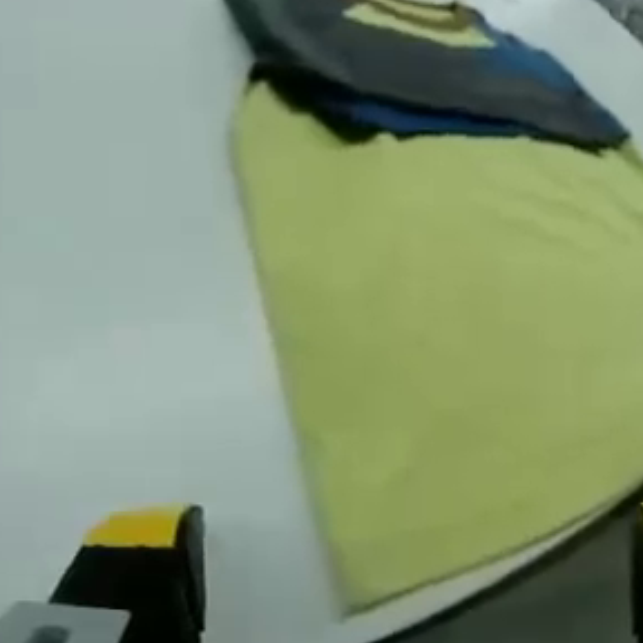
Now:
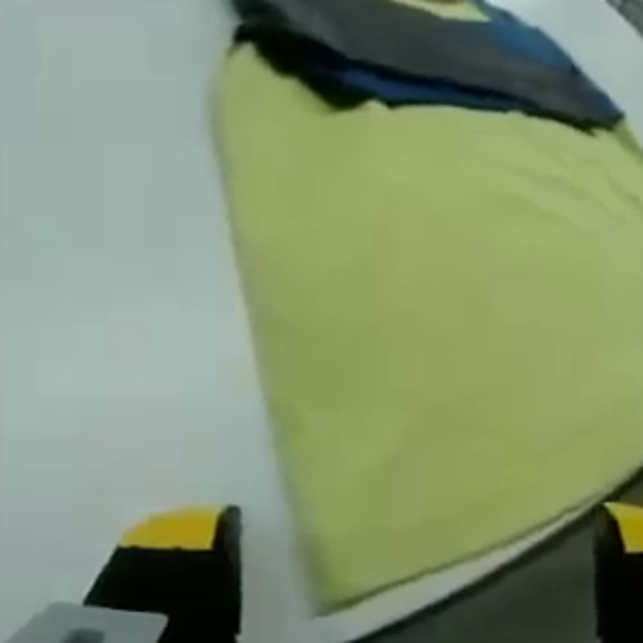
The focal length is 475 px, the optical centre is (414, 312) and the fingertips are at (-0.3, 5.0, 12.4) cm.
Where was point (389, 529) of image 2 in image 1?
[405, 537]
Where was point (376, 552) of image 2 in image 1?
[394, 558]
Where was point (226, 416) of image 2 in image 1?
[249, 432]
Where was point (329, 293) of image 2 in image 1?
[345, 317]
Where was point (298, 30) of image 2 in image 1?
[309, 66]
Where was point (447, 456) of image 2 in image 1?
[460, 468]
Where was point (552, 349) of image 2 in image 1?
[560, 365]
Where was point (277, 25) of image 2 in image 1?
[290, 63]
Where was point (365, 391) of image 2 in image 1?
[380, 408]
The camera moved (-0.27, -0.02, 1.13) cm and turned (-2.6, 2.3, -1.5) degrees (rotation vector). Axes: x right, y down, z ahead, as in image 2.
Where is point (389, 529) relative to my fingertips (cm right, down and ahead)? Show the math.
Match in image 1: (405, 537)
Lens distortion: too large to triangulate
Depth by eye ≈ 13.6 cm
Right of the camera ≈ -0.8 cm
Down from the camera ≈ 6.7 cm
Offset = (right, down, depth) − fingertips = (-0.8, 6.7, 13.6) − (-0.3, 5.0, 12.4) = (-0.5, 1.7, 1.2) cm
Between the fingers? maybe
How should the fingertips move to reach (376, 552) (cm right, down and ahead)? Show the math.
Match in image 1: (394, 558)
Lens distortion: significant, but it mostly cancels in the depth
With the camera's turn undone = (394, 558) rotated by (2.6, -2.3, 1.5) degrees = (369, 531)
Shift in y = 531 − 552 = -21 px
Pixels from centre = 531 − 312 = 219 px
Depth = (focal length × move down − pixels from centre × move ahead) ÷ shift = (475 × (-0.02) − 219 × 1.13) ÷ (-21) = (-9.5 − 247.47) ÷ (-21) = -256.97 ÷ (-21) = 12.2 cm
Right of the camera ≈ -1.1 cm
Down from the camera ≈ 6.8 cm
Offset = (right, down, depth) − fingertips = (-1.1, 6.8, 12.2) − (-0.3, 5.0, 12.4) = (-0.8, 1.8, -0.2) cm
Between the fingers? maybe
